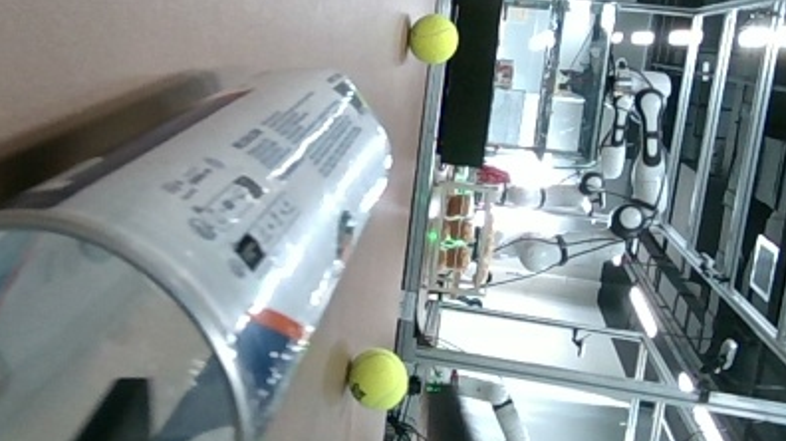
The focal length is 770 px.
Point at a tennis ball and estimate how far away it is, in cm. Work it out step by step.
Location: (376, 376)
Edges: (379, 348), (379, 408)
Size in the image = 408 − 348 = 60 px
Real size ≈ 6.5 cm
Distance from the camera = focal length × real size ÷ size in the image = 770 × 6.5 ÷ 60 = 83.4 cm
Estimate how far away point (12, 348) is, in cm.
17.8
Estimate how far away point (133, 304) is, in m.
0.215
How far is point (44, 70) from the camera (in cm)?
19.2
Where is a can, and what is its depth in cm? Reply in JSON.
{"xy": [177, 265], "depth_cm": 14.1}
